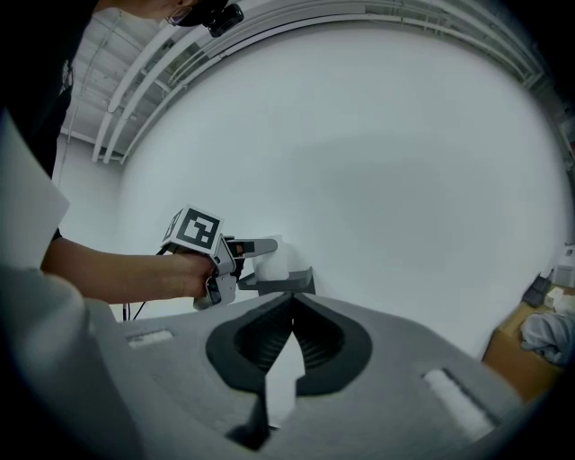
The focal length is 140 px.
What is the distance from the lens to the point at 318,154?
364 mm

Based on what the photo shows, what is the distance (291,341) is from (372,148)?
2.037ft

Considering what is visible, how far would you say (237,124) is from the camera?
467 mm

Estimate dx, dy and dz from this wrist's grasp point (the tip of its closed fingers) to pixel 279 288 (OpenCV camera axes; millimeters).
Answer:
(-12, 78, 165)

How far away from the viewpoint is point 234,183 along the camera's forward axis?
17.33 inches

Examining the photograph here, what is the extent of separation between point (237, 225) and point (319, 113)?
46.3 centimetres

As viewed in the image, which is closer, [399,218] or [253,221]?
[399,218]

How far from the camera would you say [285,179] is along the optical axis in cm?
38.7

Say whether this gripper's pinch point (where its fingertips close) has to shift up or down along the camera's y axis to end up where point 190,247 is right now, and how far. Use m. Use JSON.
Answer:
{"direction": "up", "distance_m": 0.027}

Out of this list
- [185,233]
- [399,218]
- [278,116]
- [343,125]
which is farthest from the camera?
[278,116]

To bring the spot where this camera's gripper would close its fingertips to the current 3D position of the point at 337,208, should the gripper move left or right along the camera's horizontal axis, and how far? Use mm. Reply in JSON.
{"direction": "right", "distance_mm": 133}

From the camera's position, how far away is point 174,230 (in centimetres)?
14.7

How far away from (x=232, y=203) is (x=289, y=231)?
0.224 meters

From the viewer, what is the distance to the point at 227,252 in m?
0.185

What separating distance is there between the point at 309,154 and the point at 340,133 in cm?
12.1

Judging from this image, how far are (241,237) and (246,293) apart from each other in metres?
0.180

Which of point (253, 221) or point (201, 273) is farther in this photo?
point (253, 221)

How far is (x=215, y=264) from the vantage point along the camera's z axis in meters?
0.171

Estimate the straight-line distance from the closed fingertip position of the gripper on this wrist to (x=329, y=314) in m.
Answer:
0.049

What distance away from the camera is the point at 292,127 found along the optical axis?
1.295ft

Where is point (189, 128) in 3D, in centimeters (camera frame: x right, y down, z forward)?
(-59.1, -58.8, 58.9)

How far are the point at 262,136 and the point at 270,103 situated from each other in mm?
173

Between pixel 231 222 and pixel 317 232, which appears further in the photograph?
pixel 231 222

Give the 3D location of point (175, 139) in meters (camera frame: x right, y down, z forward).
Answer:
(-0.724, -0.560, 0.626)

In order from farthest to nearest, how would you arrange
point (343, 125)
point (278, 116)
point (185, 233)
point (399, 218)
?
1. point (278, 116)
2. point (343, 125)
3. point (399, 218)
4. point (185, 233)

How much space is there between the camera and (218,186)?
1.511 ft

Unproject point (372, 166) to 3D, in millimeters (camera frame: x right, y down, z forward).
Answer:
(228, -165, 319)
